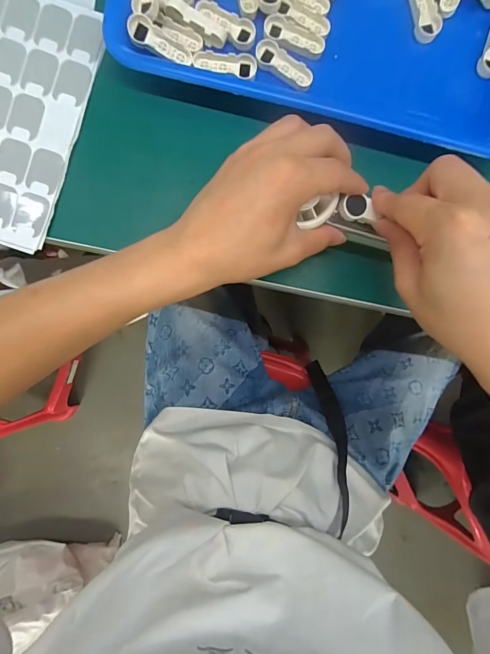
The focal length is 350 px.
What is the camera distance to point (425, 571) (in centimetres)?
96.9

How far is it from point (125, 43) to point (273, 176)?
7.05 inches

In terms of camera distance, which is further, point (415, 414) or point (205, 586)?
point (415, 414)

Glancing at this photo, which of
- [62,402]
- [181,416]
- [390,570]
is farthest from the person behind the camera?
[390,570]

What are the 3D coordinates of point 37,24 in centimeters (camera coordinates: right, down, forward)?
(-16.5, -24.0, 27.7)

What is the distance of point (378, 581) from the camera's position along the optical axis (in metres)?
0.283

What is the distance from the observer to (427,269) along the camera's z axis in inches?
7.60

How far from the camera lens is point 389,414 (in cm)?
48.2

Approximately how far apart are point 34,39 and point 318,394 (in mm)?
488

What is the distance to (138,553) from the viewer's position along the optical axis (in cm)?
25.9

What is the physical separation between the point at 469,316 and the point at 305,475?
299 mm

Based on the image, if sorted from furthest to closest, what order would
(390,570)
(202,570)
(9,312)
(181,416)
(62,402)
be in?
(390,570)
(62,402)
(181,416)
(202,570)
(9,312)

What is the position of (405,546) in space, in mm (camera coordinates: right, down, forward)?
(469, 640, 1021)

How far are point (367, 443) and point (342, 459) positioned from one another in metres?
0.051

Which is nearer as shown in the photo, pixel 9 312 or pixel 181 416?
pixel 9 312

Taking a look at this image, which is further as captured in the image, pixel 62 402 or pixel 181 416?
pixel 62 402

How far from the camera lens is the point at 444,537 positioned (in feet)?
3.104

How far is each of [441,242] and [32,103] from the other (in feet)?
1.048

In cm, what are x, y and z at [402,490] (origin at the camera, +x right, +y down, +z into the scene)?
(42.6, 44.1, 94.5)

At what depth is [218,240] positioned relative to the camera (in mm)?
206

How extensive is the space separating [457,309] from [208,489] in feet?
1.056

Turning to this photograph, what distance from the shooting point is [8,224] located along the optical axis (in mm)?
282

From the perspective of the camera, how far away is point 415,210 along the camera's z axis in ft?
0.647
